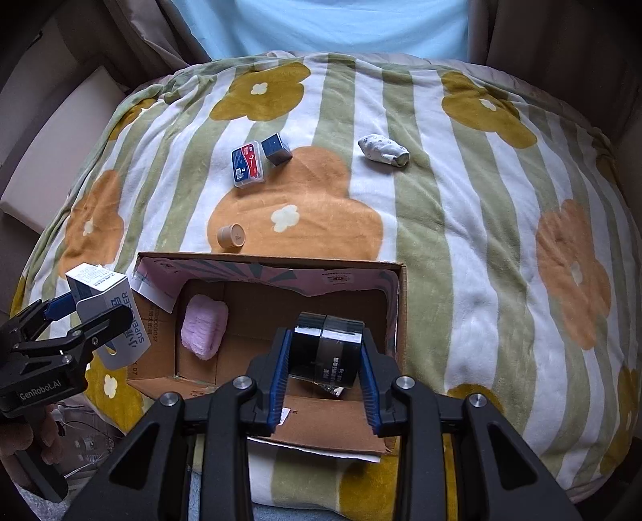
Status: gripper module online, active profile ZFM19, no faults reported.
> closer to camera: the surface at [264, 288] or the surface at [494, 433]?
The surface at [494, 433] is nearer.
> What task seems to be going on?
A gripper seems to be putting a shiny black object into a cardboard box or taking it out.
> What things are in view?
Cardboard box, pink bundle, black shiny item, small containers, flowered cover, grippers
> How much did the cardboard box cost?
Can't tell from the photo
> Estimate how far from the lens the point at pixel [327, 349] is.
That's 9.9 centimeters.
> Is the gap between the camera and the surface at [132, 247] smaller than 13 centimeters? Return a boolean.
False
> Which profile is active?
The active profile is ZFM19.
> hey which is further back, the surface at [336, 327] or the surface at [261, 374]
The surface at [336, 327] is deeper.
